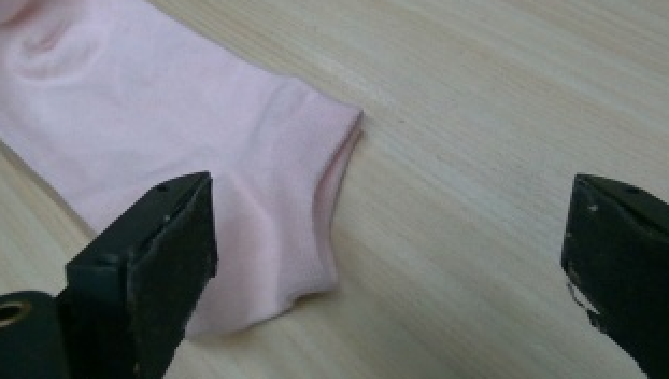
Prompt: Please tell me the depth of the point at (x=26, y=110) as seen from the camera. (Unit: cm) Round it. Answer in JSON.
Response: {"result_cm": 19}

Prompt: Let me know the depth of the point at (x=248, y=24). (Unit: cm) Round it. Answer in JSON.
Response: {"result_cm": 19}

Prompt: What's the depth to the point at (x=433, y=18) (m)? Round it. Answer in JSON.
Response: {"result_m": 0.17}

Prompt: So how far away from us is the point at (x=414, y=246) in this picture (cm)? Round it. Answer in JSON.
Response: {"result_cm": 14}

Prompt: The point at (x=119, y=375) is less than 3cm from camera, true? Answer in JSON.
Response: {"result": false}

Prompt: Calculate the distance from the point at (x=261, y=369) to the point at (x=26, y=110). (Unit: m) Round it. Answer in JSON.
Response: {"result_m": 0.14}

